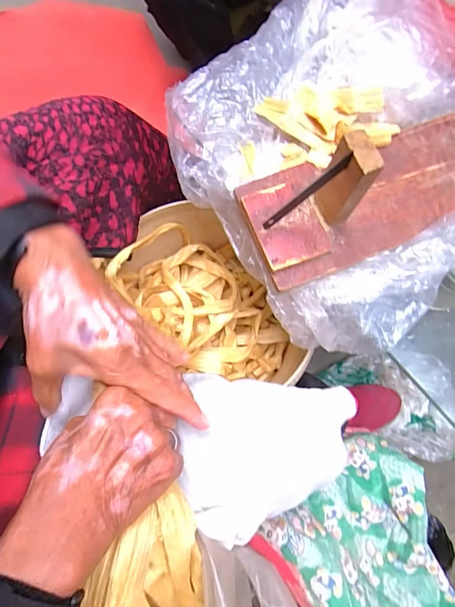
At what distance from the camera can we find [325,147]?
1.292ft

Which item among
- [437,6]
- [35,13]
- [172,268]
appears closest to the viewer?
[437,6]

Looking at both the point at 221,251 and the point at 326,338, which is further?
the point at 221,251

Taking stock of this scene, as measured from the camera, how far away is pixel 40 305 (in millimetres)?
247

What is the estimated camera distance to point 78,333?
0.833 feet

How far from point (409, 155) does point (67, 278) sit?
1.208ft

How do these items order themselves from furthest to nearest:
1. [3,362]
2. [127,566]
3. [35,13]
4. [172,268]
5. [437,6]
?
[35,13] → [172,268] → [437,6] → [3,362] → [127,566]

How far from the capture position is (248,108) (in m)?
0.411

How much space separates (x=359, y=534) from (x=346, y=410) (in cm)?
36.3

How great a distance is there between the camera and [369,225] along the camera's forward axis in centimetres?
37.8

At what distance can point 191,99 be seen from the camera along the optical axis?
1.396 feet

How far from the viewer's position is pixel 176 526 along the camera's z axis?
0.256 m

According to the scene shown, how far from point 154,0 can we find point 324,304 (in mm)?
613

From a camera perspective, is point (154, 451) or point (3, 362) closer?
point (154, 451)

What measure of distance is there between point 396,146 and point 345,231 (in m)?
0.120

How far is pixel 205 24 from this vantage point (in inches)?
26.68

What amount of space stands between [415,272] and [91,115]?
0.369 metres

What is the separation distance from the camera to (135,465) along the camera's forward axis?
0.241m

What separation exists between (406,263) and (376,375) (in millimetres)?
482

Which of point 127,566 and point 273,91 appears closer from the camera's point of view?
point 127,566

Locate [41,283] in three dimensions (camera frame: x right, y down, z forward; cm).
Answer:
(-12.2, -1.3, 24.6)

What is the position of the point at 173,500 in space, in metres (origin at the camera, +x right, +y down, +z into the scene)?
(-0.038, 0.138, 0.263)

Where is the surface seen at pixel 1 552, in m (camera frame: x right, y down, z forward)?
(-0.122, 0.135, 0.203)
